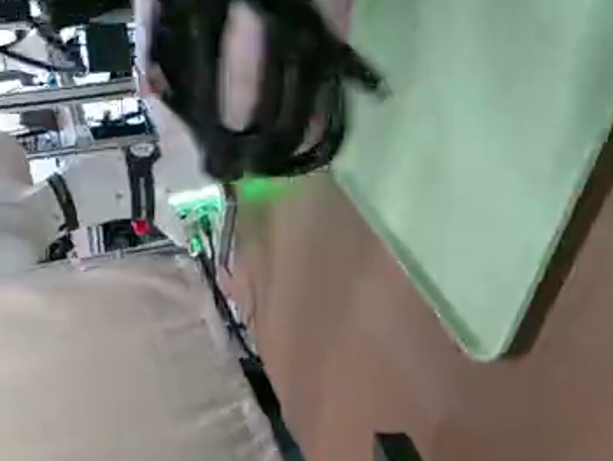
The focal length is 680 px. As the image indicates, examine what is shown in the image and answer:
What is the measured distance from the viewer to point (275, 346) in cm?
97.2

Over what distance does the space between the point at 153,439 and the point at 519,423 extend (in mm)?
1229

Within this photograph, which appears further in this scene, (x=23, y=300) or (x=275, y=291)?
(x=23, y=300)

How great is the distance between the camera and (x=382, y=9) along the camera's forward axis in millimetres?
548

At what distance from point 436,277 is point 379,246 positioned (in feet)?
0.321

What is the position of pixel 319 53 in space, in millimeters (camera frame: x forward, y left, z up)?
(300, -5, 78)

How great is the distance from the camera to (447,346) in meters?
0.562

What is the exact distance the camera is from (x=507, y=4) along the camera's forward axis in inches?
16.46

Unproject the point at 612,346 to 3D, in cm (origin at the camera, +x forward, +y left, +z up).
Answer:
(40.5, -16.9, -6.4)

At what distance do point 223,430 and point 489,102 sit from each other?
132.3 centimetres

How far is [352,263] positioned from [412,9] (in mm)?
273

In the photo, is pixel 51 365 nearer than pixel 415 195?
No

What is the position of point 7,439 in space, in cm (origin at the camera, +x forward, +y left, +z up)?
(150.0, 68.5, -48.1)

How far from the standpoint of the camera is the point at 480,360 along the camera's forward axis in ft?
1.635

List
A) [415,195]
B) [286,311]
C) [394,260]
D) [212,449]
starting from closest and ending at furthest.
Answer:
[415,195], [394,260], [286,311], [212,449]

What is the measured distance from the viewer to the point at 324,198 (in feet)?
2.398

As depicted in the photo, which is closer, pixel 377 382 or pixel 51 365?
pixel 377 382

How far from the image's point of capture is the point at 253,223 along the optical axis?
0.973m

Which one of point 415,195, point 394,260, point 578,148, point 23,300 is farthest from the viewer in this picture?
point 23,300

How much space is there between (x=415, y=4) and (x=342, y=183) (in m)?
0.206

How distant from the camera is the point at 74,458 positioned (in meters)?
1.493

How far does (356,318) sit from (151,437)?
102.7cm

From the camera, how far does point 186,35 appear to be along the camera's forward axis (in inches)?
11.71
